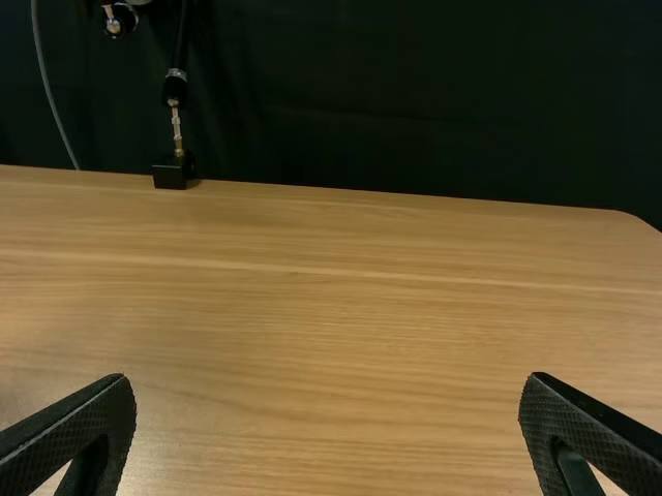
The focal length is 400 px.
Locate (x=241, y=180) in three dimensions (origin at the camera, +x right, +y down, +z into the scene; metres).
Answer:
(-0.152, -0.127, 0.735)

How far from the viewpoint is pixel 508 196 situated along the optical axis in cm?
73.1

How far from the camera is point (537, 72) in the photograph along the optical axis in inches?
24.68

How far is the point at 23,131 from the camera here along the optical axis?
690 millimetres

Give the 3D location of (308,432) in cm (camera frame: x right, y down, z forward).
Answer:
(-1.0, 11.8, 25.8)

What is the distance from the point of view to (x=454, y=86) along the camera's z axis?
641mm

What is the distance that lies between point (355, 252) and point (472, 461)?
9.95 inches

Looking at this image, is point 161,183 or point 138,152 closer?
point 161,183

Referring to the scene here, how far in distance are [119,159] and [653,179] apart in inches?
37.49

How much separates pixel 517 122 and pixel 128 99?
0.648 m

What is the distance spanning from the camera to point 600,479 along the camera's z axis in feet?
0.767

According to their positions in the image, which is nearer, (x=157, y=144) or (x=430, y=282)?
(x=430, y=282)

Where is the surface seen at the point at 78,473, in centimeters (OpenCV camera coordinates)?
(-5.0, 4.6, 8.1)

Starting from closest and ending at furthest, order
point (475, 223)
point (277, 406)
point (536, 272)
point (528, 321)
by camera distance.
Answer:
1. point (277, 406)
2. point (528, 321)
3. point (536, 272)
4. point (475, 223)

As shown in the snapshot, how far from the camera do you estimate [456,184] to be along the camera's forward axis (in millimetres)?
724

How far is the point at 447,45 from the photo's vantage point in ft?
2.011

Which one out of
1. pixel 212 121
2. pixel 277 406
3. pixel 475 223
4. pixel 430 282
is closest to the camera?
pixel 277 406

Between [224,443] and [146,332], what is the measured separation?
4.98 inches

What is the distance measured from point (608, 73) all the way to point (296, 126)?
0.503 m

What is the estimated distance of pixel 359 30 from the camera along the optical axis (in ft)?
1.994

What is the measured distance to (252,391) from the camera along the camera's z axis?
283 mm

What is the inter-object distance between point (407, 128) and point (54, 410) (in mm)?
676

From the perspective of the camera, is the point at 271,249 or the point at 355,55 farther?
the point at 355,55
